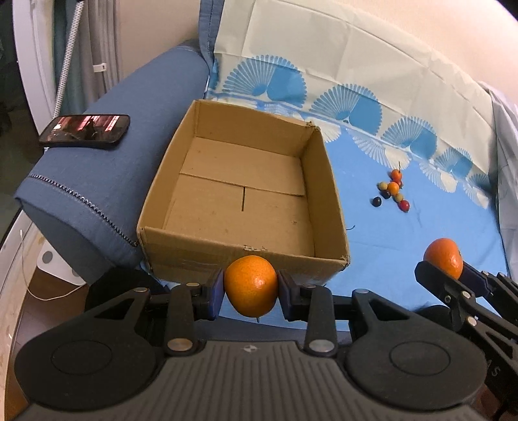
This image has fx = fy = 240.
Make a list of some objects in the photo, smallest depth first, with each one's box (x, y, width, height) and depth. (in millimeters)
1. black smartphone: [39, 114, 91, 34], 293 mm
2. brown cardboard box: [137, 100, 212, 182], 476 mm
3. small fruit: [372, 197, 10, 10], 555 mm
4. small fruit: [398, 200, 12, 12], 572 mm
5. small fruit: [387, 181, 13, 15], 588 mm
6. small fruit: [390, 169, 12, 14], 628 mm
7. white plastic device: [37, 240, 49, 46], 678 mm

